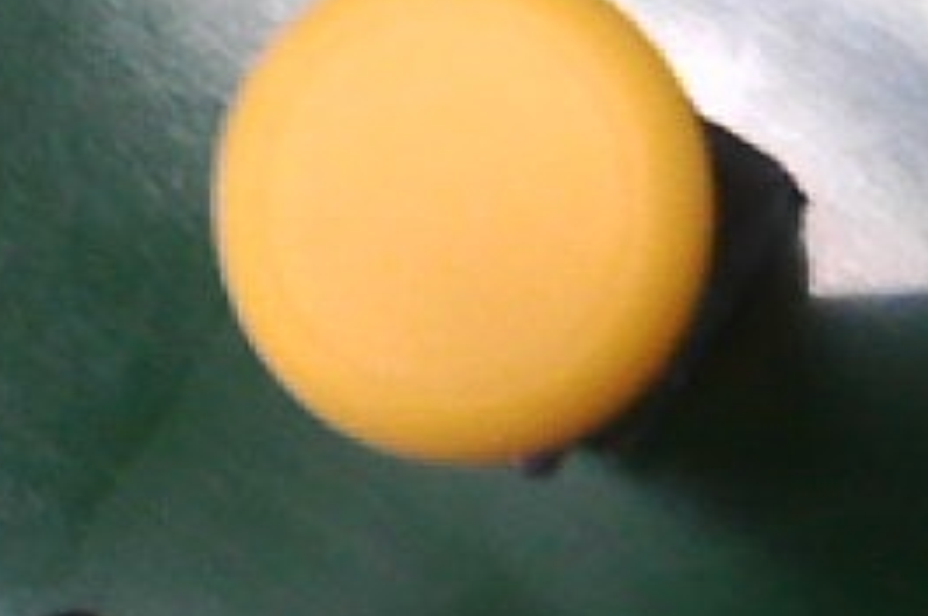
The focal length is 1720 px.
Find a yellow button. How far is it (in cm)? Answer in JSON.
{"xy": [460, 162], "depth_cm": 11.3}
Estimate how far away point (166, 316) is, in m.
0.208
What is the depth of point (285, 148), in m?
0.115
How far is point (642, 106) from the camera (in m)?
0.113
